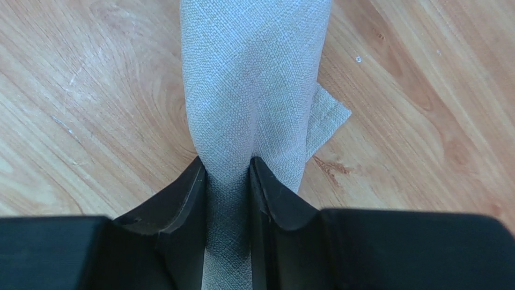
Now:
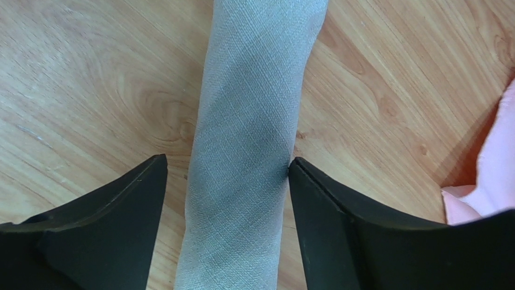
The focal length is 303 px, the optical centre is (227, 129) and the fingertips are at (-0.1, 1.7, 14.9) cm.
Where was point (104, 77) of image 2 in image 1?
[141, 79]
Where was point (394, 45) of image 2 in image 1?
[476, 81]
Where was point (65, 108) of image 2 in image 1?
[98, 105]
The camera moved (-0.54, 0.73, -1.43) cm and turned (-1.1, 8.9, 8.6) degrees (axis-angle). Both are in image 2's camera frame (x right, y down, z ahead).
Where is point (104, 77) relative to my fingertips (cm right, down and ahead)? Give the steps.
Same point in image 1: (141, 79)
Lens distortion: small
With the camera's turn undone = (141, 79) rotated by (1.1, -8.9, -8.6) degrees = (80, 88)
Parallax in x = 80 - 104 = -24 px
Pixels from centre = 80 - 227 = -147 px
Depth = (focal length * move right - pixels from centre * move ahead) / parallax = (303 * (-0.54) - (-147) * (-1.43)) / (-24) = (-163.62 - 210.21) / (-24) = -373.83 / (-24) = 15.6 cm
Right of the camera = (x - centre x) * depth / focal length = (104 - 227) * 15.6 / 303 = -6.3 cm
Down from the camera = (y - centre y) * depth / focal length = (77 - 129) * 15.6 / 303 = -2.7 cm
Offset = (right, down, depth) - fingertips = (-6.3, -2.7, 15.6) - (-0.1, 1.7, 14.9) = (-6.2, -4.4, 0.7) cm
Is that point where the fingertips would close? no
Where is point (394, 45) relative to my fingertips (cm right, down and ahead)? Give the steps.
Same point in image 1: (476, 81)
Lens distortion: small
With the camera's turn undone = (476, 81) rotated by (1.1, -8.9, -8.6) degrees = (398, 50)
Parallax in y = 50 - 45 = 5 px, too small to triangulate
Depth by eye: about 19.8 cm
Right of the camera: about 11.1 cm
Down from the camera: about -5.5 cm
Offset = (right, down, depth) - fingertips = (11.1, -5.5, 19.8) - (-0.1, 1.7, 14.9) = (11.2, -7.2, 4.9) cm
Is that point where the fingertips would close? no
